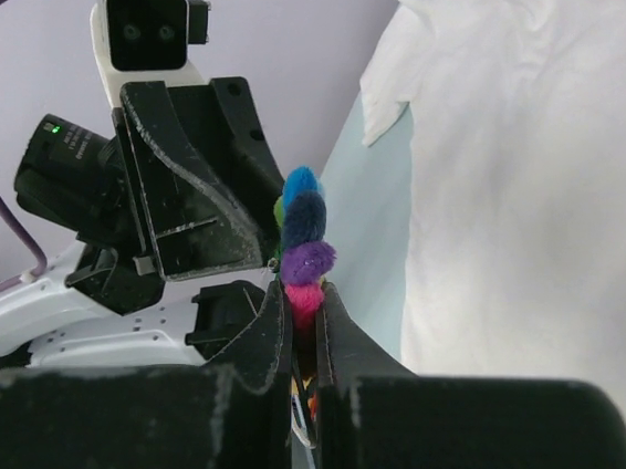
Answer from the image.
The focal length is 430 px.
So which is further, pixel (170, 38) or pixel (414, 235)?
pixel (414, 235)
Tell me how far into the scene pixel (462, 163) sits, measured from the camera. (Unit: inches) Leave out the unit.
14.6
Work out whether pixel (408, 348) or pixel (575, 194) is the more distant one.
pixel (408, 348)
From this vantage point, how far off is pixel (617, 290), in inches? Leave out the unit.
8.9
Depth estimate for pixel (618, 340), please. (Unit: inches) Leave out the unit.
8.6
